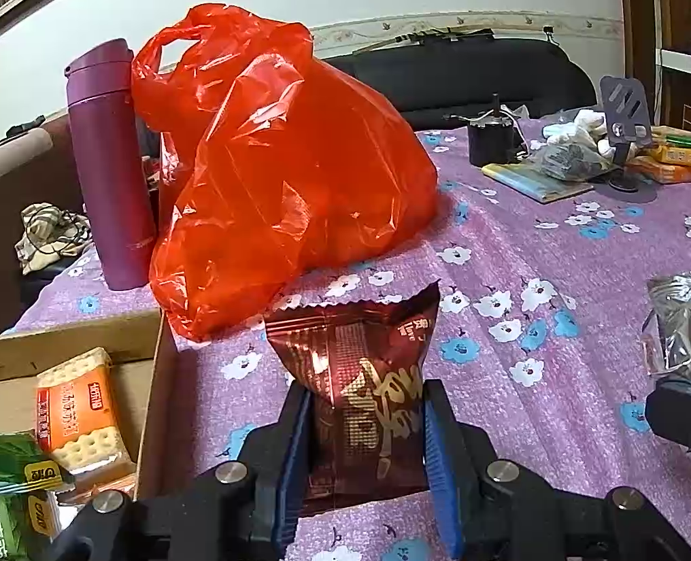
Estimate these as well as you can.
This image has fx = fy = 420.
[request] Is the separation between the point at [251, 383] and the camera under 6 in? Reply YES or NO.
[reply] NO
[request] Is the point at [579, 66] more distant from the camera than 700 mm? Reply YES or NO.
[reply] YES
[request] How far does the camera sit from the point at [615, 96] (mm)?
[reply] approx. 346 mm
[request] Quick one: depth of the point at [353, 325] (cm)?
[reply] approx. 11.5 cm
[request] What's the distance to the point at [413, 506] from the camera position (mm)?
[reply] approx. 160 mm
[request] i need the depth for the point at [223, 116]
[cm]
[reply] approx. 26.5 cm
